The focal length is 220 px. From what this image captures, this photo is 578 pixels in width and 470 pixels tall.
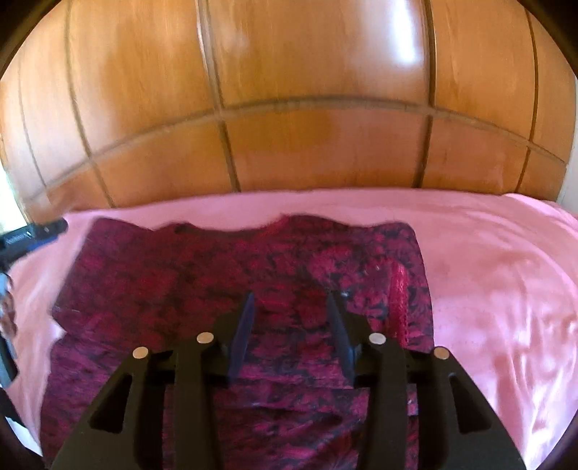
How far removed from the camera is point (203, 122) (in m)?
0.354

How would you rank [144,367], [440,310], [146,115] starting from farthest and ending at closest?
[146,115], [440,310], [144,367]

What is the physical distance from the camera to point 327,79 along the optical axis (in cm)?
30.3

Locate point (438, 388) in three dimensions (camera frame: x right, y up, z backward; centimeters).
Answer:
(4.8, -4.6, -4.6)

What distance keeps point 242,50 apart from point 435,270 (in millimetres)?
425

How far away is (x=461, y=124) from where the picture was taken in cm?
31.1

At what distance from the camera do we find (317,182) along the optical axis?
0.426 metres

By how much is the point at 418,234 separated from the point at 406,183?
20.0 centimetres

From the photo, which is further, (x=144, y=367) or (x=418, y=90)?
(x=418, y=90)

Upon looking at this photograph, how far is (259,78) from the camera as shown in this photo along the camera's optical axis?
304 mm

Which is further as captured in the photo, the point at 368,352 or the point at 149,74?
the point at 149,74

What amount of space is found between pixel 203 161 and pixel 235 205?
0.125m

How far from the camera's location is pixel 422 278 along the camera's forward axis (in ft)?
0.527

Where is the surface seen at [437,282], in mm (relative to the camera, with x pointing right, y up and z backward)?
(159, -44, -195)

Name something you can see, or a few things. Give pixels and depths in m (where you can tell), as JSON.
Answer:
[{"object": "wooden panelled wall", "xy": [289, 90], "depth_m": 0.318}, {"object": "pink sheet", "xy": [506, 271]}, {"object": "dark red patterned garment", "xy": [180, 282]}]

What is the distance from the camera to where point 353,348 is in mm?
70

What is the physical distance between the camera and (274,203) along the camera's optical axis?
368 millimetres

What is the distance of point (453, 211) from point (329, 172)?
0.245 metres
